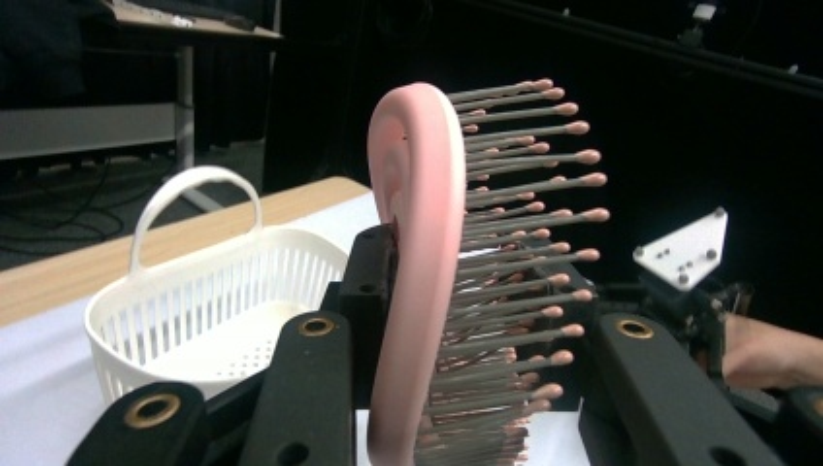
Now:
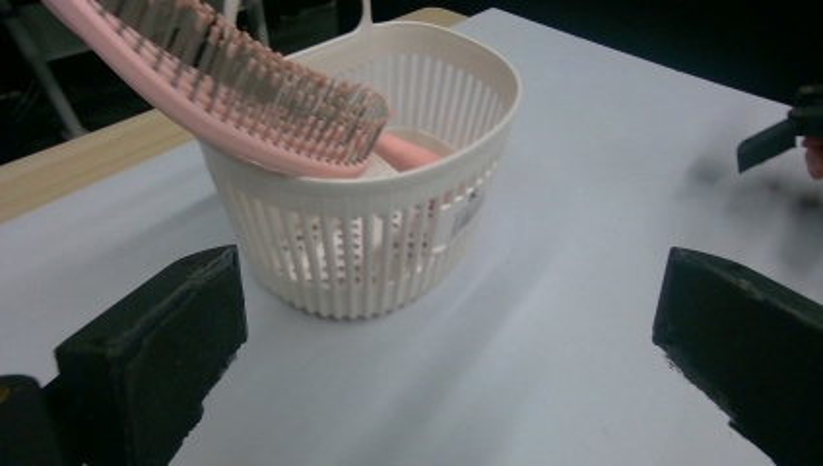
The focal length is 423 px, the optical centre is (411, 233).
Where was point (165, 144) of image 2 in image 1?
[56, 295]
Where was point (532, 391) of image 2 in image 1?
out of view
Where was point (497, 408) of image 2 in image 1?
out of view
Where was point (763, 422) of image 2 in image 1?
on the gripper
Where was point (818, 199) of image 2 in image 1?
hidden
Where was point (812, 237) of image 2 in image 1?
hidden
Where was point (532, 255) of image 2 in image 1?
hidden
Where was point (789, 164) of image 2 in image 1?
hidden
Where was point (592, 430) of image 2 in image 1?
out of view
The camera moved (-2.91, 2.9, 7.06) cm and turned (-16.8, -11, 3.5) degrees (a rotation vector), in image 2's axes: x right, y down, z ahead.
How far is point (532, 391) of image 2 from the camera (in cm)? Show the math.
Same point in image 1: out of view, so can't triangulate
Depth by eye ≈ 20.9 cm
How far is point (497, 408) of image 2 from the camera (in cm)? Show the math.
Same point in image 1: out of view, so can't triangulate
Depth by eye ≈ 20.2 cm
